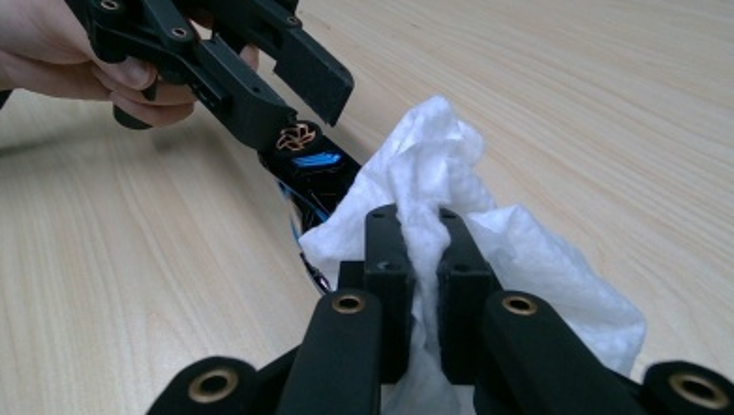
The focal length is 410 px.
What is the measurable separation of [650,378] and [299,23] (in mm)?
176

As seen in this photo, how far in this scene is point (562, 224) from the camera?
200mm

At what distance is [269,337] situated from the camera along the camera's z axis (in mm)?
175

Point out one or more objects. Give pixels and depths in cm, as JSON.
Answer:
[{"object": "crumpled white wet wipe", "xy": [460, 209], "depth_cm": 10.0}]

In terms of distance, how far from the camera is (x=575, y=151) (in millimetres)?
235

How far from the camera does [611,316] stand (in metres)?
0.088

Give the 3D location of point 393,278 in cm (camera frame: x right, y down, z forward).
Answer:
(0.5, 1.2, 7.1)

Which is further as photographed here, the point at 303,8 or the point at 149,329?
the point at 303,8

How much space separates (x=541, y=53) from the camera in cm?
31.0

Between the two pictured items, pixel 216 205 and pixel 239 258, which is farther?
pixel 216 205

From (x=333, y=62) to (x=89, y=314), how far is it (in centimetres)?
16.2

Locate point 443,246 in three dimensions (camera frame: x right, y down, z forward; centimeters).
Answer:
(1.6, 0.8, 8.4)

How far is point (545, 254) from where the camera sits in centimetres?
9.3

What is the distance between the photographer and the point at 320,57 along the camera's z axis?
0.172 m

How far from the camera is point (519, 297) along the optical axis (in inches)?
2.70

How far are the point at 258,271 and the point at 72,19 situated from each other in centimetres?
13.4

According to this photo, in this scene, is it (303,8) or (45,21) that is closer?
(45,21)

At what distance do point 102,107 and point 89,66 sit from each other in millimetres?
127
